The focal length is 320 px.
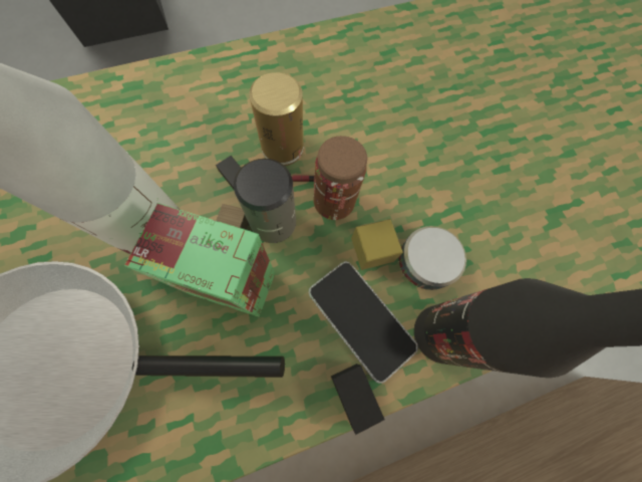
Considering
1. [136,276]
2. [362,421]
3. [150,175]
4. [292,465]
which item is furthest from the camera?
[292,465]

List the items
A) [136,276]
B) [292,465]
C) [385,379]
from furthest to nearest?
[292,465] → [136,276] → [385,379]

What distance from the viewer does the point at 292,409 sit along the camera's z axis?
38.9cm

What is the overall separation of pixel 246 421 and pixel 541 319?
0.337 meters

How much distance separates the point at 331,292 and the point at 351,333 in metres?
0.059

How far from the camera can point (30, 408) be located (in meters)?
0.374

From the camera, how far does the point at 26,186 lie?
0.227 metres

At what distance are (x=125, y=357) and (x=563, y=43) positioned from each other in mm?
907

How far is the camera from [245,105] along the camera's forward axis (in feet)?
1.731

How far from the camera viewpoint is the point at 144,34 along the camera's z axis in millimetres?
1506

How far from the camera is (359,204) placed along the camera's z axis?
48.0 cm

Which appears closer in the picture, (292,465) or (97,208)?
(97,208)

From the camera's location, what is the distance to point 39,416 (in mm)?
371

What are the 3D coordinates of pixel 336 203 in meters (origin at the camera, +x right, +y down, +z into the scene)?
(0.020, -0.049, 0.409)

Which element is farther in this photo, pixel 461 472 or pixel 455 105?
pixel 461 472

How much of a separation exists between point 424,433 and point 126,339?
0.992 meters

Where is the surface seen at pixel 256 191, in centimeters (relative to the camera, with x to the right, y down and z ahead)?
(-7.1, -5.4, 34.5)

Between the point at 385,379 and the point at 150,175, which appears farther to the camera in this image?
the point at 150,175

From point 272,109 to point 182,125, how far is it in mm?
214

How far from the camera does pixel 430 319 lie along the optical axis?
37.3cm

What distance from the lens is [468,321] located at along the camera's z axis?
0.920ft

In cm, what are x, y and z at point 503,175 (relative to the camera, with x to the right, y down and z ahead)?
(29.3, -10.6, 50.7)

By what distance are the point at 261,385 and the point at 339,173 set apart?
0.910 ft
